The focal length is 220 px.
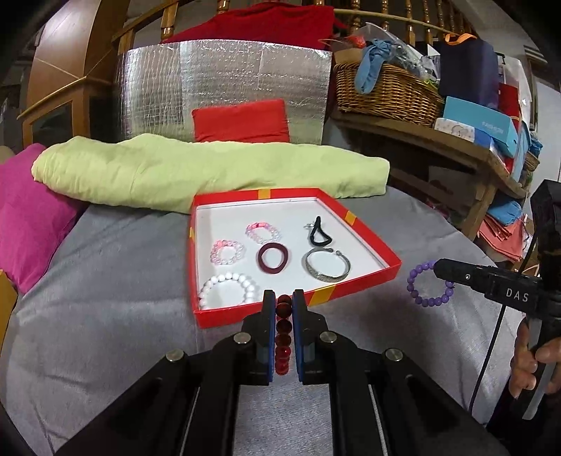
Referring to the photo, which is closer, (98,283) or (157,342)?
(157,342)

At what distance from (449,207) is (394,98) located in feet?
1.532

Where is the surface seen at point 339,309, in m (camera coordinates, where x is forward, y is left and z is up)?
(0.229, -0.067, -0.079)

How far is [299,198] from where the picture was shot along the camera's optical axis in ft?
1.485

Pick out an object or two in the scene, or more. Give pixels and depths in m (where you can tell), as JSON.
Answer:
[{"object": "folded green cloth", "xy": [210, 172], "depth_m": 0.377}, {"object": "silver foil panel", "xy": [224, 84], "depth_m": 0.740}, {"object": "maroon hair tie", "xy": [274, 258]}, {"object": "pink cushion", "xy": [28, 218]}, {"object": "white bead bracelet", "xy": [228, 289]}, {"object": "black hair tie", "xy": [317, 235]}]

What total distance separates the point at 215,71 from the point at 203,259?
877 millimetres

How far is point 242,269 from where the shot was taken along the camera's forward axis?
0.270 metres

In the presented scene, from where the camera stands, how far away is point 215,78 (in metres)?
0.710

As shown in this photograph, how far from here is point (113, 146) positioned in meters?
0.350

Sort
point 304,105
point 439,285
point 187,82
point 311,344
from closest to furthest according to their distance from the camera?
point 311,344, point 439,285, point 187,82, point 304,105

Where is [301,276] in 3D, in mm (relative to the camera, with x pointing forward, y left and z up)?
(267, -27, -45)

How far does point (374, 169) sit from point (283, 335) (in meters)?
0.527

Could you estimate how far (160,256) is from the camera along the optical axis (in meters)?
0.283

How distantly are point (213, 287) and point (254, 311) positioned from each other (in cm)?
6.7

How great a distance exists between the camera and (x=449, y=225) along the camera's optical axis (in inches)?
18.22

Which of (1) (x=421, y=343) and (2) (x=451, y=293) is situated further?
(1) (x=421, y=343)

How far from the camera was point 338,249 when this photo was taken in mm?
319

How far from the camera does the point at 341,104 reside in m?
0.748
